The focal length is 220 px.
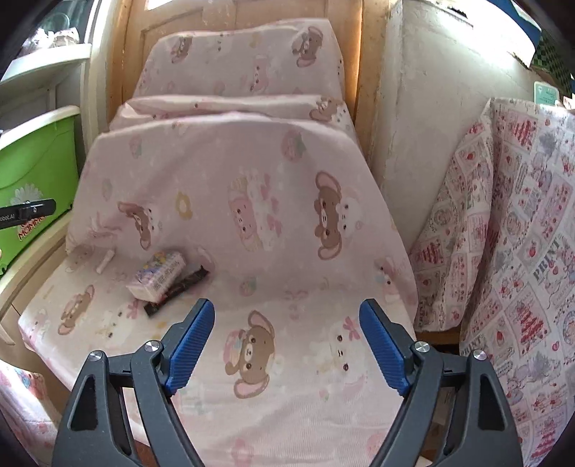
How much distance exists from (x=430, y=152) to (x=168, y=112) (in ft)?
1.413

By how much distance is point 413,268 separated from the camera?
1.245ft

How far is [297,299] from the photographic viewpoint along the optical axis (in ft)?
0.851

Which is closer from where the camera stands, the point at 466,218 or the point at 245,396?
the point at 245,396

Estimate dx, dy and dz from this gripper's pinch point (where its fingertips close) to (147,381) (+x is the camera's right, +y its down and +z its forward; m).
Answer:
(-0.046, 0.008, -0.079)

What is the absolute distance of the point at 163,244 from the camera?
275 mm

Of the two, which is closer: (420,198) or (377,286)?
(377,286)

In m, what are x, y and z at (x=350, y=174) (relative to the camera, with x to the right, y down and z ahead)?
(0.066, -0.071, 0.218)

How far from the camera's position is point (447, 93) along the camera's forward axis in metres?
0.219

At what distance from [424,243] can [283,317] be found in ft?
0.959

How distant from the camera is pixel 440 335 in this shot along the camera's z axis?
43.3 centimetres

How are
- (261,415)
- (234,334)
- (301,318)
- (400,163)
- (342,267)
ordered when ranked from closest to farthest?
1. (261,415)
2. (234,334)
3. (301,318)
4. (342,267)
5. (400,163)

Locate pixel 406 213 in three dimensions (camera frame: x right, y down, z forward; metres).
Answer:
(0.216, -0.051, 0.356)

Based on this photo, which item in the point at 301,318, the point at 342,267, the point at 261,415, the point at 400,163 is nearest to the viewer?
the point at 261,415

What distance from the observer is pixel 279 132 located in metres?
0.195

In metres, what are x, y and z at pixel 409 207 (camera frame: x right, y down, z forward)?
(0.217, -0.062, 0.348)

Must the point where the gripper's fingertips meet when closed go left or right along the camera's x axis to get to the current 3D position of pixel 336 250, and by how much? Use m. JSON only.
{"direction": "right", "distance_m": 0.054}

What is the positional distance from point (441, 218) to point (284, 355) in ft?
1.080

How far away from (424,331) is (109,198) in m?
0.506

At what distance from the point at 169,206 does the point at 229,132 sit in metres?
0.122

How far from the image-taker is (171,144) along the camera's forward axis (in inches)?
7.88

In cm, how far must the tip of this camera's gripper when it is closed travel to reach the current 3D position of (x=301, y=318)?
12.0

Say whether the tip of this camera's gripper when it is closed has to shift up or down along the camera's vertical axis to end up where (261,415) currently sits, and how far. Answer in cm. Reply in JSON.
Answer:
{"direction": "down", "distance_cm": 11.2}

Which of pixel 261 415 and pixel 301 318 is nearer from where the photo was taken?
pixel 261 415

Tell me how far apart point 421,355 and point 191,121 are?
266 millimetres

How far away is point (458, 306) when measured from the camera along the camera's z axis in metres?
0.238

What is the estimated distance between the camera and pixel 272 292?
0.263 meters
